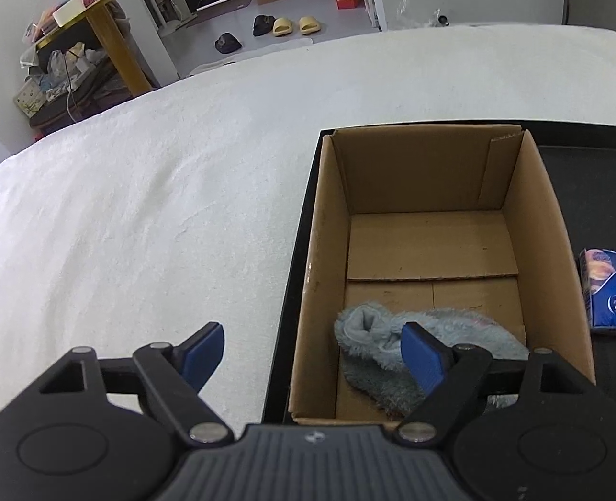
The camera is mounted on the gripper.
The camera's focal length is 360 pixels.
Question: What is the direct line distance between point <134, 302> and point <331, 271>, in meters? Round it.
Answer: I'd say 0.21 m.

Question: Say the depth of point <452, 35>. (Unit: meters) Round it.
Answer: About 0.44 m.

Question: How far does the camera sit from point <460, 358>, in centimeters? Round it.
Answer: It's roughly 9 cm from the lens.

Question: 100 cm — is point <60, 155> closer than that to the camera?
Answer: yes

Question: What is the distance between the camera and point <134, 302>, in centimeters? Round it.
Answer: Depth: 31 cm.

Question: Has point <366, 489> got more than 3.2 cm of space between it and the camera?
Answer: yes

